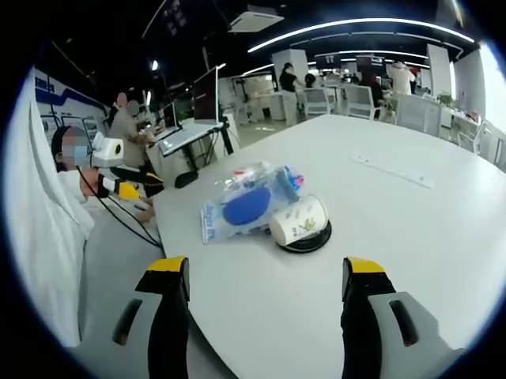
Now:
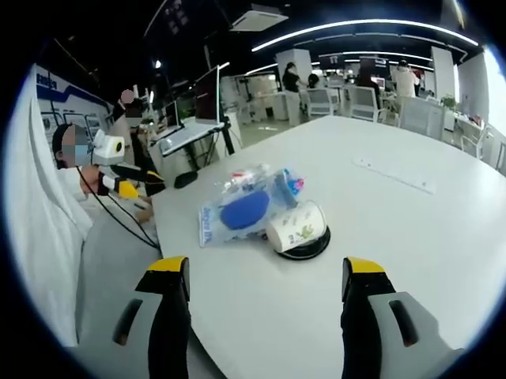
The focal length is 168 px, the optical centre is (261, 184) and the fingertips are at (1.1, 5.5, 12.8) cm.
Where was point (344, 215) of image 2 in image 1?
[342, 210]
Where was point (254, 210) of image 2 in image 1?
[256, 206]
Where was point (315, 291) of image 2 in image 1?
[318, 284]
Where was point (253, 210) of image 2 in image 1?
[255, 206]
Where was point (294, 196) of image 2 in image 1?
[295, 191]
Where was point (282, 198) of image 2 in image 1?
[283, 193]
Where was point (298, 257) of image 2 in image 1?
[300, 250]
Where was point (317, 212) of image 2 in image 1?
[318, 205]
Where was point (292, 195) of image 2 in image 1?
[294, 190]
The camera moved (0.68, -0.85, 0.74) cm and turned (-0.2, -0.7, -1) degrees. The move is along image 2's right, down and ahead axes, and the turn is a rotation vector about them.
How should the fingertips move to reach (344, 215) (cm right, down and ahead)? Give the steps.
Match in image 1: (342, 210)
Lens distortion: small
Without the rotation = (342, 210) rotated by (0.2, 0.7, 1) degrees = (344, 211)
Parallax in y = 211 − 215 = -4 px, too small to triangulate
Depth ≈ 31.4 cm
Right of the camera ≈ 17.1 cm
Down from the camera ≈ 6.5 cm
From the fingertips = (right, down, depth) − fingertips = (17.1, 6.5, 31.4) − (1.1, 5.5, 12.8) = (16.0, 1.0, 18.6) cm
Between the fingers? no
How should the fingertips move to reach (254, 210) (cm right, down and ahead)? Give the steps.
Match in image 1: (256, 206)
Lens distortion: small
Without the rotation = (256, 206) rotated by (0.2, 0.7, 1) degrees = (258, 205)
Parallax in y = 205 − 210 = -5 px, too small to triangulate
Depth ≈ 32.7 cm
Right of the camera ≈ -1.3 cm
Down from the camera ≈ 5.2 cm
From the fingertips = (right, down, depth) − fingertips = (-1.3, 5.2, 32.7) − (1.1, 5.5, 12.8) = (-2.4, -0.3, 19.9) cm
Between the fingers? no
